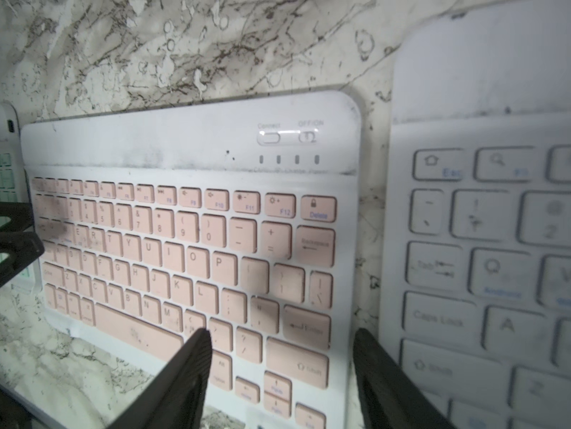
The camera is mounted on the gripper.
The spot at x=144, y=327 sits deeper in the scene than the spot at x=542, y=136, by 8.5 centimetres.
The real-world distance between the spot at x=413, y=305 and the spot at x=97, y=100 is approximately 20.0 centimetres.
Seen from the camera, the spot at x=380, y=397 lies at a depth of 7.5 centimetres.
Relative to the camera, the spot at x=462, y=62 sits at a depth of 7.5 centimetres.
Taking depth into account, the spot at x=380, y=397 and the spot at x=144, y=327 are 14.4 centimetres apart.
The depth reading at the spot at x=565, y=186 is 6.9 centimetres.
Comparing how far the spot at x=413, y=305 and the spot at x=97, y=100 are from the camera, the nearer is the spot at x=413, y=305.
